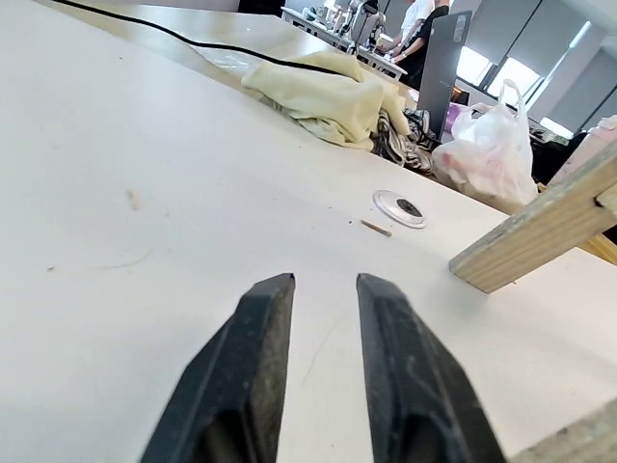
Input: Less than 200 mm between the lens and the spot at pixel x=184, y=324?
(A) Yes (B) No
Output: (A) Yes
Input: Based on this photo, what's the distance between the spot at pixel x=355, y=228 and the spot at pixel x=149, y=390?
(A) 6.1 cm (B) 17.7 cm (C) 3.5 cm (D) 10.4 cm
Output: (B) 17.7 cm
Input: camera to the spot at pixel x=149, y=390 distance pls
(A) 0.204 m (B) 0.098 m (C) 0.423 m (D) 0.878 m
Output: (B) 0.098 m
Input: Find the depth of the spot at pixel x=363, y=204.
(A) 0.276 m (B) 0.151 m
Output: (A) 0.276 m
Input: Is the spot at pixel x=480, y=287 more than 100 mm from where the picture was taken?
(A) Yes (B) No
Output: (A) Yes
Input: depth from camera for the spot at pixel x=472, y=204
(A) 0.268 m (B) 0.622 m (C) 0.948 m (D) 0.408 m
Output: (D) 0.408 m
